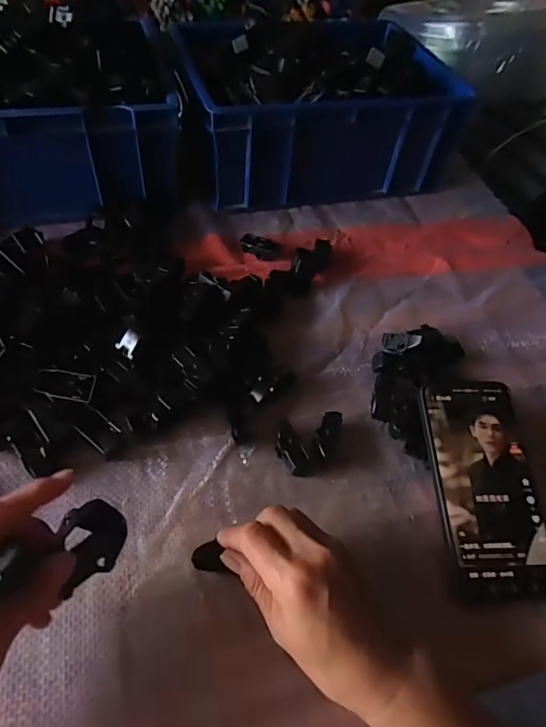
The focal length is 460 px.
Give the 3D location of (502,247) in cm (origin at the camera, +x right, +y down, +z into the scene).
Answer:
(28.1, -14.2, 56.3)

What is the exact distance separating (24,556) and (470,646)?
26.6 cm

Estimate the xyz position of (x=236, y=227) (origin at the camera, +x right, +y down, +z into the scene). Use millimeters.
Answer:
(-44, -165, 554)

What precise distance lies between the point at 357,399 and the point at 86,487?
0.778 feet

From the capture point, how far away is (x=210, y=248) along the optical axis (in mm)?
515

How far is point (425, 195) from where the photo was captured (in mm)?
636

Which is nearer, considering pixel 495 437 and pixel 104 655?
pixel 104 655

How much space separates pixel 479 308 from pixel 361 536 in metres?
0.29

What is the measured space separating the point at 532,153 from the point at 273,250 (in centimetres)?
52.2

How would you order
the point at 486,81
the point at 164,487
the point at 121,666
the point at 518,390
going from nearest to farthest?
the point at 121,666 < the point at 164,487 < the point at 518,390 < the point at 486,81

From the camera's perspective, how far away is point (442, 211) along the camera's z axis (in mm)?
604

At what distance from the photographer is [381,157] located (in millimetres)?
570

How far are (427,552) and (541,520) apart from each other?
89 mm

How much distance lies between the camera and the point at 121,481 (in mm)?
353

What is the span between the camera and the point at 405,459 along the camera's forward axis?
0.38 m

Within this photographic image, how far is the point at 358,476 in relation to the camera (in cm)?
37.2

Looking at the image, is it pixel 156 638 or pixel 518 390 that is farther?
pixel 518 390

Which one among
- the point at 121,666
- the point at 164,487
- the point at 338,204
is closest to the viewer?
the point at 121,666

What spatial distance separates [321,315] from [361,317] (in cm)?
4.3

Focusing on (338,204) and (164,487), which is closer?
(164,487)

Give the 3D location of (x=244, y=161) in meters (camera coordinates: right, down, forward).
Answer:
(-0.032, -0.232, 0.527)

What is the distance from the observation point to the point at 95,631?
290 mm

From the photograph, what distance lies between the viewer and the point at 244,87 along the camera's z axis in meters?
0.51
